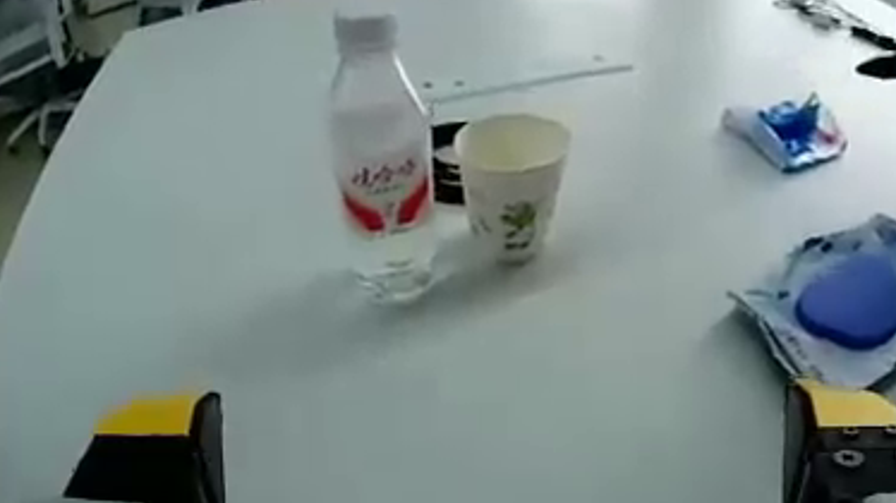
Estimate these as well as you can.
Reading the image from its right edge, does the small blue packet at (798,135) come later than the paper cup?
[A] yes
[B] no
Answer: [B] no
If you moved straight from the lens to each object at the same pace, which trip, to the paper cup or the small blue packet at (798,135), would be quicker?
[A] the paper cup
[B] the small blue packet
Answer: [A] the paper cup
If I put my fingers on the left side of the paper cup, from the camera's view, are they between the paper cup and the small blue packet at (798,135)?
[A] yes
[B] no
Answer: [B] no
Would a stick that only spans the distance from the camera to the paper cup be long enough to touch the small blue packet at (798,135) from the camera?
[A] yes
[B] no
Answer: [B] no
